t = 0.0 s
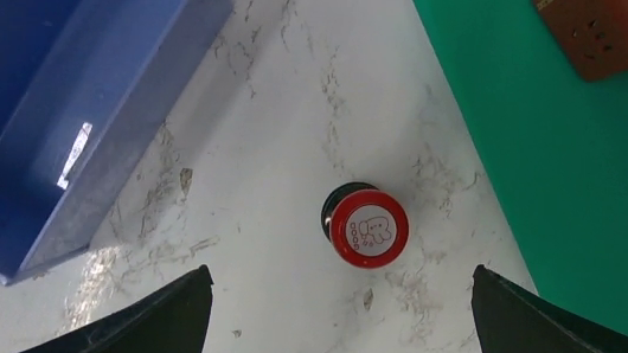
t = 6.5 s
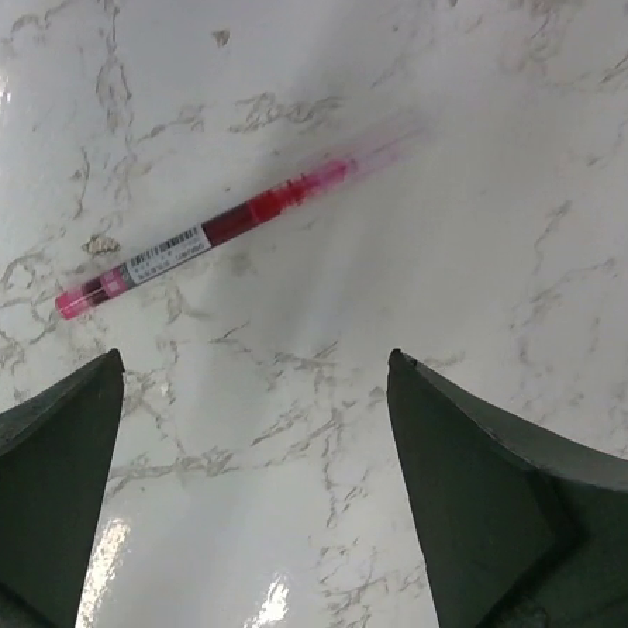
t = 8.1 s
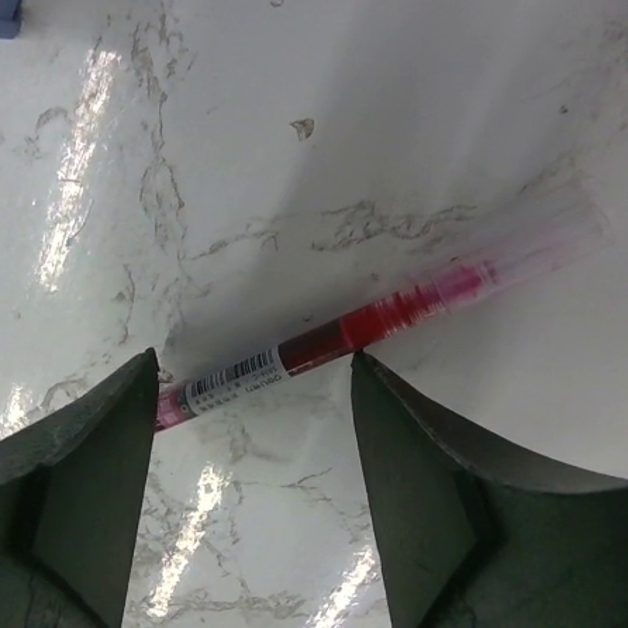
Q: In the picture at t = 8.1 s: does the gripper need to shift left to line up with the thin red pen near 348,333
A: no
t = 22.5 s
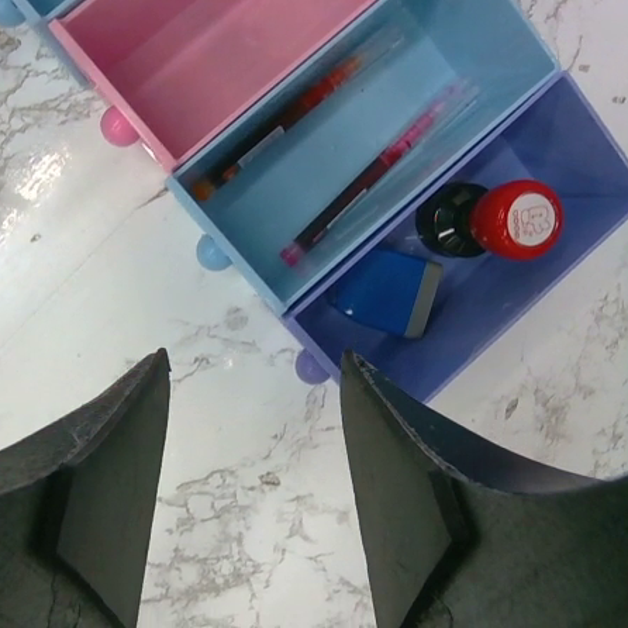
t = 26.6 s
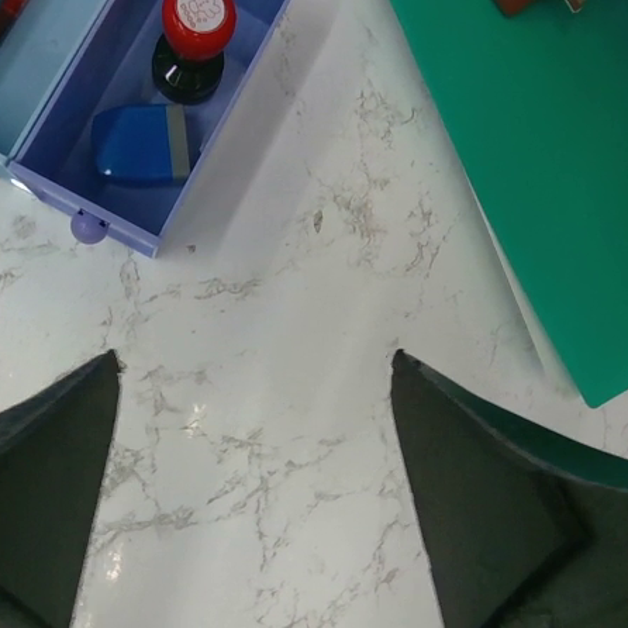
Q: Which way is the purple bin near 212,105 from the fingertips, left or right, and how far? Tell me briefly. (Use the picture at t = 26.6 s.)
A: Roughly 1.0 inches left.
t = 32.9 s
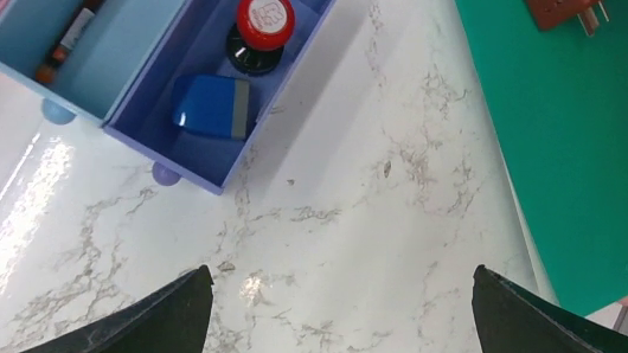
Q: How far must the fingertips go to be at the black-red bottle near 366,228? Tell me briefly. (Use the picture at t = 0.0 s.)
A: Looks like 2.2 inches.
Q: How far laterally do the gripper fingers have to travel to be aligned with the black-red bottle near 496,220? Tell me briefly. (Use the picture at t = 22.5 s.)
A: Should be 4.2 inches right.
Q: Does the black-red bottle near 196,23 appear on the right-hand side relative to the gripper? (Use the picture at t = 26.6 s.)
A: no
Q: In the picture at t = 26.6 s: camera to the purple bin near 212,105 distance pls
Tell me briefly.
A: The purple bin near 212,105 sits about 13.2 inches away.
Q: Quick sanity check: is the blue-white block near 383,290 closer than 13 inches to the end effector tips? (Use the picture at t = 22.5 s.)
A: yes
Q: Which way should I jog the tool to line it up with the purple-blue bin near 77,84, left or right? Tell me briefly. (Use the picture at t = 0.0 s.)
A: Confirmed: left.
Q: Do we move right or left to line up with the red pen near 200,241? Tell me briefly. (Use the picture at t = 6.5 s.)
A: Left!
